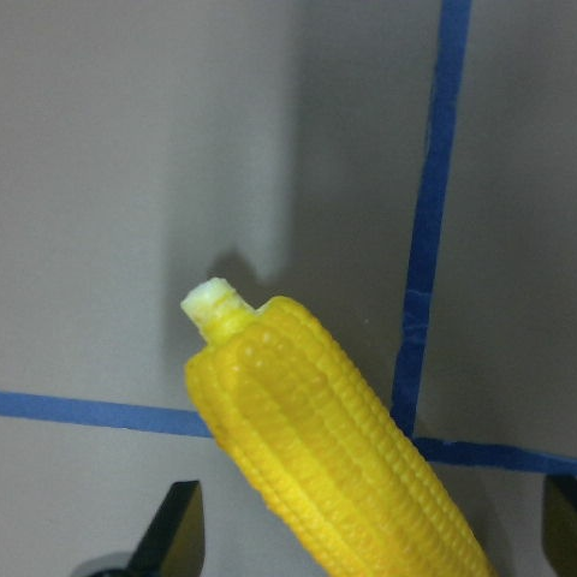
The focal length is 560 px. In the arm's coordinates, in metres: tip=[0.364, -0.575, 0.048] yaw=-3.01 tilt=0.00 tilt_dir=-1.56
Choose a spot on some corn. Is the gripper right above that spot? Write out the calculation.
Corn: pixel (283, 399)
Going straight down, the gripper lands at: (365, 472)
Offset right in the image ≈ -0.025 m
Offset up in the image ≈ 0.024 m
Image right, in the arm's axes = (cos(yaw), sin(yaw)) = (cos(-3.01), sin(-3.01)) = (-0.991, -0.131)
Image up, in the arm's axes = (-sin(yaw), cos(yaw)) = (0.131, -0.991)
Move = offset right · image right + offset up · image up = -0.025 · (-0.991, -0.131) + 0.024 · (0.131, -0.991) = (0.028, -0.021) m
New position = tip + move = (0.364, -0.575) + (0.028, -0.021) = (0.392, -0.596) m
Length of the move = √(0.028² + (-0.021)²) = 0.035 m
Lined up (within 0.02 m)? 0.035 ≥ 0.02, so no
